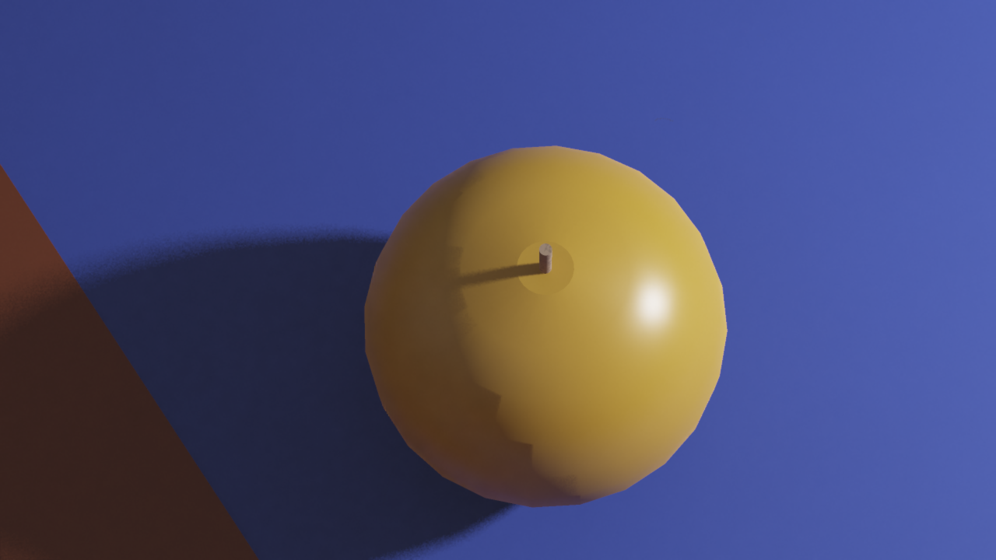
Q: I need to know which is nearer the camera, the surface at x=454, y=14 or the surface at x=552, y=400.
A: the surface at x=552, y=400
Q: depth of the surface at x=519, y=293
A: about 30.4 centimetres
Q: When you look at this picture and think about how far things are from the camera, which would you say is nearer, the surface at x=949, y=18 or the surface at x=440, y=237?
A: the surface at x=440, y=237
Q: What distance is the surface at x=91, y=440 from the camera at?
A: about 37.2 centimetres
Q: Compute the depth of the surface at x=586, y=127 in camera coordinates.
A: about 39.8 centimetres
